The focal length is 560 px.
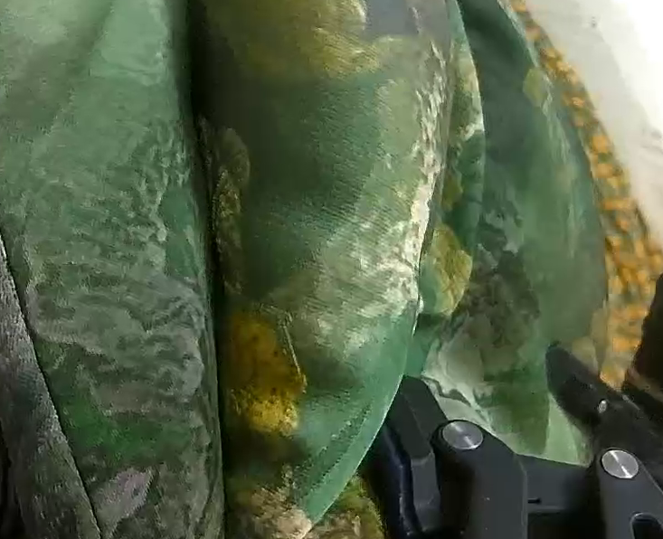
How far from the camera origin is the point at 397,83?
2.86 inches

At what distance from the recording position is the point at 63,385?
2.38 inches

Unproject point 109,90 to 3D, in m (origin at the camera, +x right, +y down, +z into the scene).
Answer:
(-0.028, -0.023, 0.066)

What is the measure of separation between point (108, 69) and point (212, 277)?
31 millimetres

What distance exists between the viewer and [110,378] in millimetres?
63

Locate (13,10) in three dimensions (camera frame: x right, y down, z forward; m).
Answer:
(-0.040, -0.033, 0.058)

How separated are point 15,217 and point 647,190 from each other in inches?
63.24

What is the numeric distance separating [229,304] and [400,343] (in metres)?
0.024

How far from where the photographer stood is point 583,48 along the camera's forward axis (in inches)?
59.32

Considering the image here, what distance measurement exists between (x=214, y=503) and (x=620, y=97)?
169.7 cm

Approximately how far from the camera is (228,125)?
0.074 meters

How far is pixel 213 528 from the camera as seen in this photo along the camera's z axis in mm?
70

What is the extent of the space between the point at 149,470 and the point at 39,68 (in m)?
0.053

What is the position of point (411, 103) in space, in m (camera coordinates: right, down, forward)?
(0.011, -0.022, 0.074)

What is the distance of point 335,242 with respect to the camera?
0.072 metres

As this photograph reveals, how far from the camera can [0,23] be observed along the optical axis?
57mm

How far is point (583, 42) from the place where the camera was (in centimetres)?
150.8

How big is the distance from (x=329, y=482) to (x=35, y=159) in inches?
2.29
